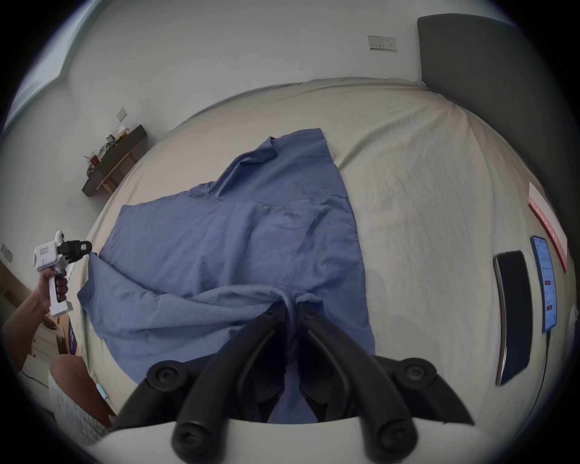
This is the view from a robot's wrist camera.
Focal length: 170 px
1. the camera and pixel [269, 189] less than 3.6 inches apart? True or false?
false
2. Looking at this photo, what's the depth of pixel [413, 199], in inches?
~6.9 inches
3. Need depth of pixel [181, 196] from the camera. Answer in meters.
~0.298 meters
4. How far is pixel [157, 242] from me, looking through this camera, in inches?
~9.3 inches
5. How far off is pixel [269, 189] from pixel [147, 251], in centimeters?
~23.7 centimeters
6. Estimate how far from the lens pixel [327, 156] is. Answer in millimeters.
~242 millimeters
